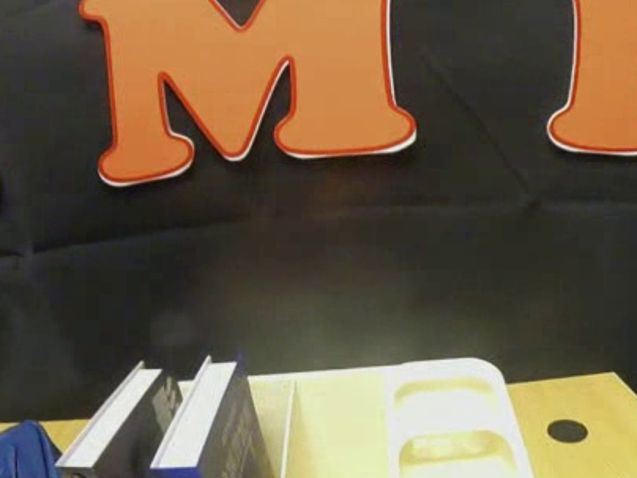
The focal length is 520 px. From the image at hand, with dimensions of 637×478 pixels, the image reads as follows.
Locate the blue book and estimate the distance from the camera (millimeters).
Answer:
(221, 477), 271 millimeters

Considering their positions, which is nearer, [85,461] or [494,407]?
[85,461]

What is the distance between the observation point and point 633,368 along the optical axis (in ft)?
2.087

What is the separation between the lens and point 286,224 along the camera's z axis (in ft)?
1.895

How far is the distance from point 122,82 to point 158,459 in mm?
447

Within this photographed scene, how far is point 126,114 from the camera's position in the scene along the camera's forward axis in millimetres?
524

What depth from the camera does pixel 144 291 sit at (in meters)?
0.616

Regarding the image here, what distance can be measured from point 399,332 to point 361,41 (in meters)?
0.399

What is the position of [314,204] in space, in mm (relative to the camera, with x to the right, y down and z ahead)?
(-5, -44, 568)

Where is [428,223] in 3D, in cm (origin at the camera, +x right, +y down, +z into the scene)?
(12.3, -2.3, 57.3)

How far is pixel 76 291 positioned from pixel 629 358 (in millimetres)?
793

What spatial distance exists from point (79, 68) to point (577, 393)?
80.7 cm

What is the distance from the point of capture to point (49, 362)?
656 millimetres

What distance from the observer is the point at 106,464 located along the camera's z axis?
0.856 ft

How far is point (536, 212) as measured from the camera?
56.2cm

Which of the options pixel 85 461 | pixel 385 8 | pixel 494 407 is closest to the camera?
pixel 85 461

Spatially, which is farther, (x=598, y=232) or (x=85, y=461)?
(x=598, y=232)

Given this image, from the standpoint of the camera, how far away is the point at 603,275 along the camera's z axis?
23.14 inches
